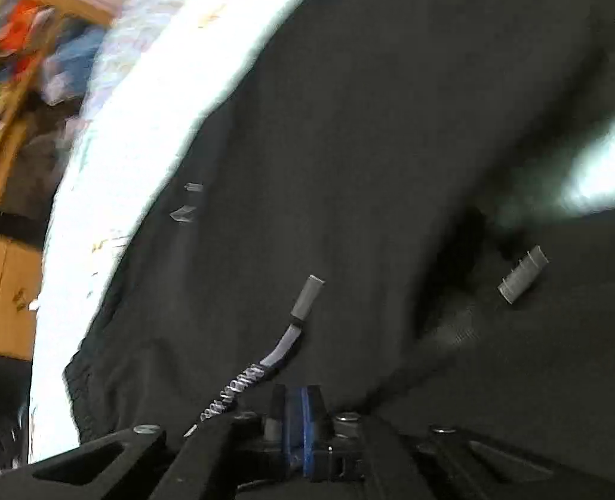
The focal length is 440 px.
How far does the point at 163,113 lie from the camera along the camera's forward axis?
0.487 meters

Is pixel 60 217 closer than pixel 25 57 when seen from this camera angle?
Yes

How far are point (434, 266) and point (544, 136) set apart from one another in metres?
0.068

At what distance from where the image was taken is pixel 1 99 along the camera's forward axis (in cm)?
166.9

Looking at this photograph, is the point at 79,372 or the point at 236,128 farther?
the point at 79,372

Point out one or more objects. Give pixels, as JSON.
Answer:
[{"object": "trousers", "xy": [412, 138]}]

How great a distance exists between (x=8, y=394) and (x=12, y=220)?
720mm

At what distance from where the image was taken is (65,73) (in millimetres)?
1809

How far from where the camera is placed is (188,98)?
44.1 centimetres

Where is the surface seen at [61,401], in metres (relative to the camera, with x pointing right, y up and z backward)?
(-0.305, -0.181, -0.469)

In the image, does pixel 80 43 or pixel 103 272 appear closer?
pixel 103 272

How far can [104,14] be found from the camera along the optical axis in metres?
1.760

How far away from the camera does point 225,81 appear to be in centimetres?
38.7

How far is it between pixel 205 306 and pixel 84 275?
0.353m

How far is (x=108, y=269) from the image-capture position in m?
0.452

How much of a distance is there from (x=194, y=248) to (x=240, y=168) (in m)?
0.057

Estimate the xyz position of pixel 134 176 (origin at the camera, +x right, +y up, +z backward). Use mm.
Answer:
(-199, 88, -488)

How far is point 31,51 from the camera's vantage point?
1675mm
